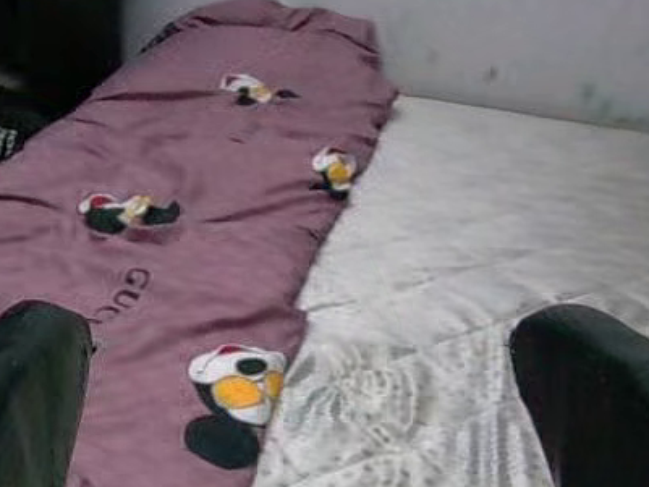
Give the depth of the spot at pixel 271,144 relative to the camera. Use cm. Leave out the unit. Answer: 97
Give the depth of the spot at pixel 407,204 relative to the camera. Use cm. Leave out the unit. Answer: 94
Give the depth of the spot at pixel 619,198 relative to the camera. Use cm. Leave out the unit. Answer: 104
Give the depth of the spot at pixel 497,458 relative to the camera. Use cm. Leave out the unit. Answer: 53
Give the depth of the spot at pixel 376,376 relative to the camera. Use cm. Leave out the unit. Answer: 61
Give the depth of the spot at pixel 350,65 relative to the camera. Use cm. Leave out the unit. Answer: 125
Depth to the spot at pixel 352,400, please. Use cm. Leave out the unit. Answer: 57
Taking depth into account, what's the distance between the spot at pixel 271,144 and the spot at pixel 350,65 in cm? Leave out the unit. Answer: 36
